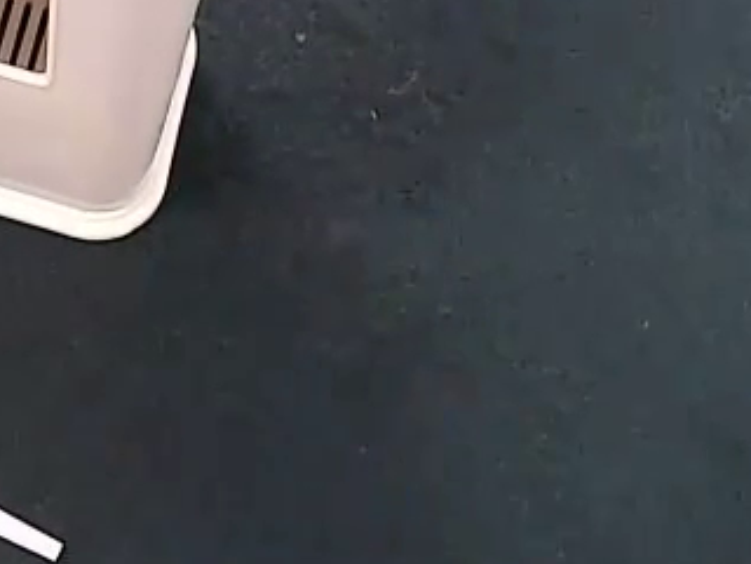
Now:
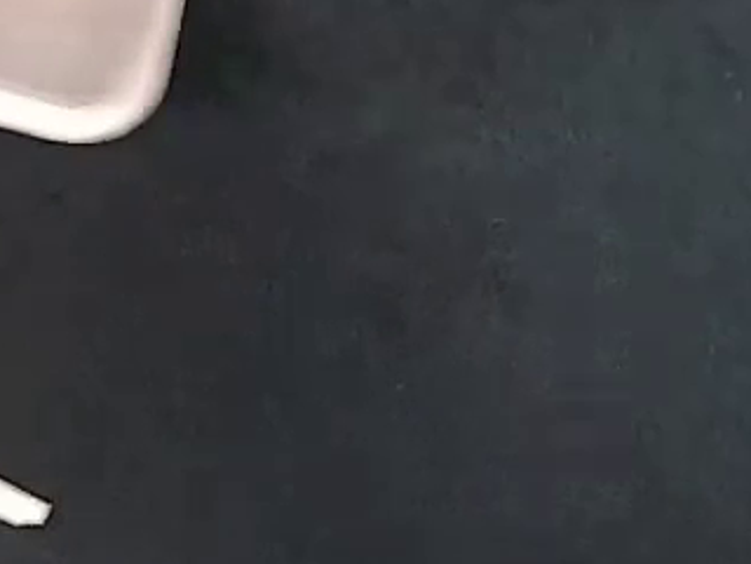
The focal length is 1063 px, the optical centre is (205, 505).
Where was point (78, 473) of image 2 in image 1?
[87, 516]
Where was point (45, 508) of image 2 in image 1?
[58, 546]
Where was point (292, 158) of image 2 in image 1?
[275, 258]
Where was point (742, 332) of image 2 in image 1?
[659, 411]
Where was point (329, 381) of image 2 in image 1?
[303, 444]
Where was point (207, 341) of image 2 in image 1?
[200, 408]
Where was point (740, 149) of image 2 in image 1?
[657, 257]
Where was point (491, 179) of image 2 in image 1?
[444, 279]
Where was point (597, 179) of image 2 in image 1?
[534, 280]
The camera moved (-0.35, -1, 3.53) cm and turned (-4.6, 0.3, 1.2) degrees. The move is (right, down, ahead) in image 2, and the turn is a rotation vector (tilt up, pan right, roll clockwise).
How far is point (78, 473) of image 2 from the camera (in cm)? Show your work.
Match in image 1: (87, 516)
Lens distortion: small
Without the rotation = (87, 516) rotated by (4.6, -0.3, -1.2) degrees = (80, 433)
Parallax in y = 433 − 473 = -40 px
Pixels from centre = 433 − 505 = -72 px
Depth = (focal length × move down − pixels from centre × move ahead) ÷ parallax = (1063 × (-1) − (-72) × 3.53) ÷ (-40) = (-1063 − (-254.16)) ÷ (-40) = -808.84 ÷ (-40) = 20.2 cm
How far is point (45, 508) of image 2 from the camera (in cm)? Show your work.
Match in image 1: (58, 546)
Lens distortion: small
Without the rotation = (58, 546) rotated by (4.6, -0.3, -1.2) degrees = (52, 464)
Parallax in y = 464 − 508 = -44 px
Pixels from centre = 464 − 505 = -41 px
Depth = (focal length × move down − pixels from centre × move ahead) ÷ parallax = (1063 × (-1) − (-41) × 3.53) ÷ (-44) = (-1063 − (-144.73)) ÷ (-44) = -918.27 ÷ (-44) = 20.9 cm
